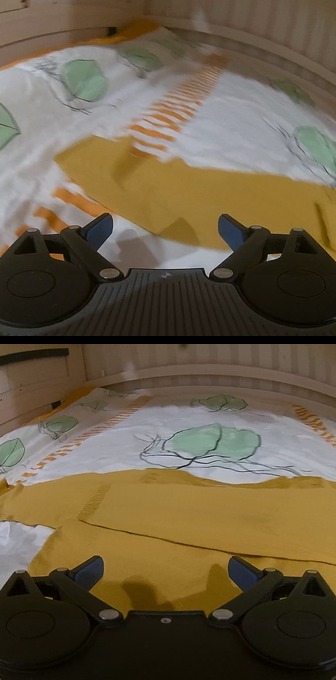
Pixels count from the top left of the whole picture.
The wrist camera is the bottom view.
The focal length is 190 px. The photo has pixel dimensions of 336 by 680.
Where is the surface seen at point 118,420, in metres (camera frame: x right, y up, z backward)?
(-0.201, 0.374, -0.706)

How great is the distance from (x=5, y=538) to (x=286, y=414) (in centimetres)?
103.8

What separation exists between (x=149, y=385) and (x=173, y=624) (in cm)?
130.7

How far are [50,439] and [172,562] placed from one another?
2.307 feet

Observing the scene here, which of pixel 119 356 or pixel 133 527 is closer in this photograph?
pixel 133 527

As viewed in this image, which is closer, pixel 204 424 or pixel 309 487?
pixel 309 487

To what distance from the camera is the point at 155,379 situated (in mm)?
1008

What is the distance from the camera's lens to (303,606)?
0.166 feet

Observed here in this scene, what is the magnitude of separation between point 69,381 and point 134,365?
455 mm

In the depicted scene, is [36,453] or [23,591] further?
[36,453]

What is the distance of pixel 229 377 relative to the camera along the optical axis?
89.1cm

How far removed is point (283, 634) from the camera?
0.041 meters

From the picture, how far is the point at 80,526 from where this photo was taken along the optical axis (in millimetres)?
217

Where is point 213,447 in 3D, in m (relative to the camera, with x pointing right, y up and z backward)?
(0.098, 0.139, -0.395)

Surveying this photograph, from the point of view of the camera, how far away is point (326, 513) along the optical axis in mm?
180

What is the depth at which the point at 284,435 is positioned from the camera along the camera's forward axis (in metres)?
0.443

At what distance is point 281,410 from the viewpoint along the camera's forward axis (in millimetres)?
715
